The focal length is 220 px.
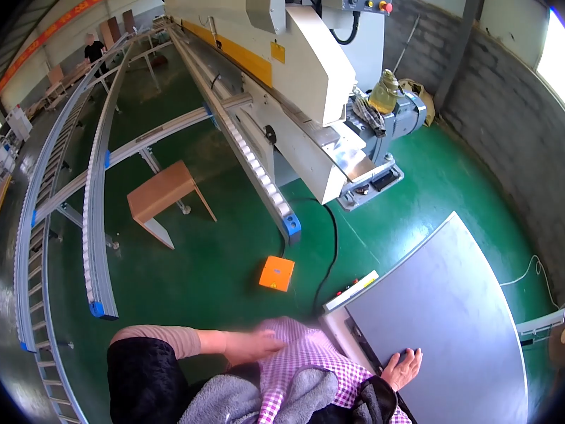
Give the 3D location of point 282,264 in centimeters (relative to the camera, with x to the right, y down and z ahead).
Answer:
(-0.1, 33.9, 138.4)

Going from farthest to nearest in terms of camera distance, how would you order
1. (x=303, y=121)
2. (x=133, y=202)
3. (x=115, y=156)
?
(x=133, y=202), (x=115, y=156), (x=303, y=121)

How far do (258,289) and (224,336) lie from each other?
1023 millimetres

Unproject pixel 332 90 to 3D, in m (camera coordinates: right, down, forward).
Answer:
(0.158, -0.383, 0.598)

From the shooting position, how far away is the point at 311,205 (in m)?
1.679

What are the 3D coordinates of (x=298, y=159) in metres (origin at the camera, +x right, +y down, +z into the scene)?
(0.072, -0.233, 0.956)

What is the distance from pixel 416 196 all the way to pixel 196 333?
6.725ft

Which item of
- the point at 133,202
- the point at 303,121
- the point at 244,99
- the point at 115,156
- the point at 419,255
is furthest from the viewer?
the point at 244,99

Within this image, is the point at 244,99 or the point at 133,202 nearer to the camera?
the point at 133,202

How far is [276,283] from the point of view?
1307mm

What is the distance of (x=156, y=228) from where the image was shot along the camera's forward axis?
1.349 m

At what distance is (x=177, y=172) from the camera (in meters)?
1.142

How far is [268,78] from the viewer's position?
2.970 ft

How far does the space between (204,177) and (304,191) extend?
907 millimetres

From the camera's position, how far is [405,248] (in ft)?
4.992

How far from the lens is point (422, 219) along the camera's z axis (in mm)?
1655

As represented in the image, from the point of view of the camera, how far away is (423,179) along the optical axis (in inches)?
73.63

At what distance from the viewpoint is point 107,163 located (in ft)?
2.979

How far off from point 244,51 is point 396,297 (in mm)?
1342

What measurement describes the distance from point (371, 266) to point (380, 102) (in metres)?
1.117

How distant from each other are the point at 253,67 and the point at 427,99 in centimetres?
248.2

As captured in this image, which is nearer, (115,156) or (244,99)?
(115,156)
